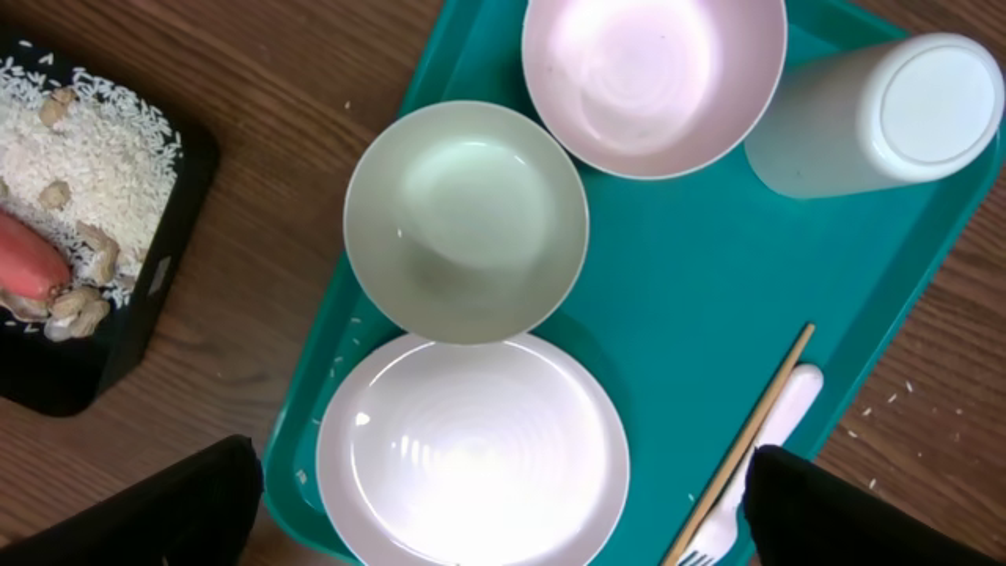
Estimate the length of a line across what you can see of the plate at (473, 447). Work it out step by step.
True span ≈ 18.3 cm
Edge pixels: (318, 450), (627, 450)
Apparent span = 627 − 318 = 309 px
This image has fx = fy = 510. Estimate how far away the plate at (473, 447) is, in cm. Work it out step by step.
Distance from the camera = focal length × true span / apparent span = 510 × 18.3 / 309 = 30.2 cm
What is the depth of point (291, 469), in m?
0.322
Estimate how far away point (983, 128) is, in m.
0.196
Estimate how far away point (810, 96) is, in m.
0.229
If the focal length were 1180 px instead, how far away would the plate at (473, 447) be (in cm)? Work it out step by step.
Distance from the camera = focal length × true span / apparent span = 1180 × 18.3 / 309 = 69.9 cm
